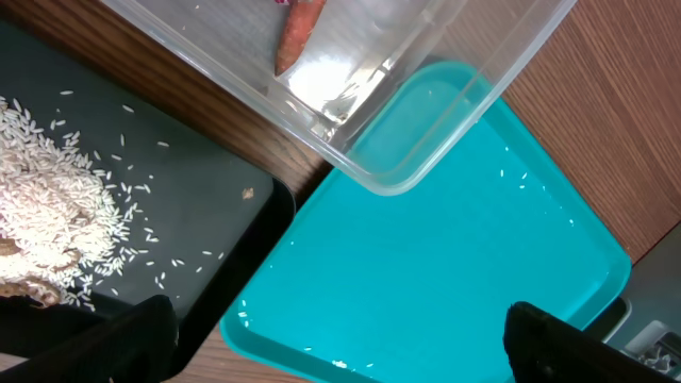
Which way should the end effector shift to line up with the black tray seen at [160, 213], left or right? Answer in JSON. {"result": "left"}
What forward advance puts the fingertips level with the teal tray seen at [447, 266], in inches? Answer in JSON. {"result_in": 8.2}
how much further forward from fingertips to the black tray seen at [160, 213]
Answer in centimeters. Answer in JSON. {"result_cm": 14.2}
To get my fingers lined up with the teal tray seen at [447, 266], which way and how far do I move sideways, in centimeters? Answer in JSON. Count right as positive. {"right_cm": 10.6}
